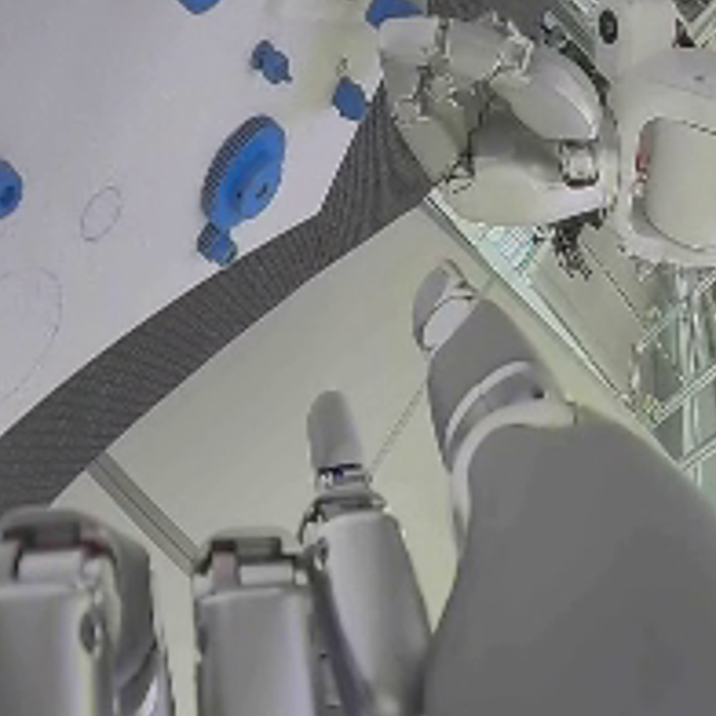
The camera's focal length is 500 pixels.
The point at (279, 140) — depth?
About 0.313m
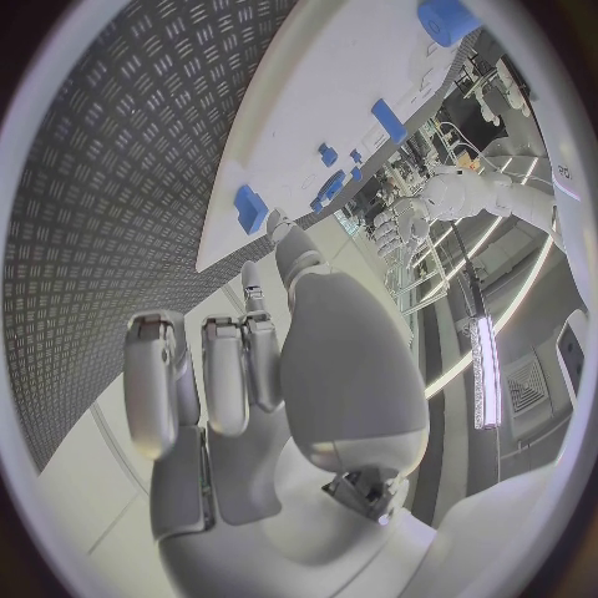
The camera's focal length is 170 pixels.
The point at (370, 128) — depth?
About 0.186m
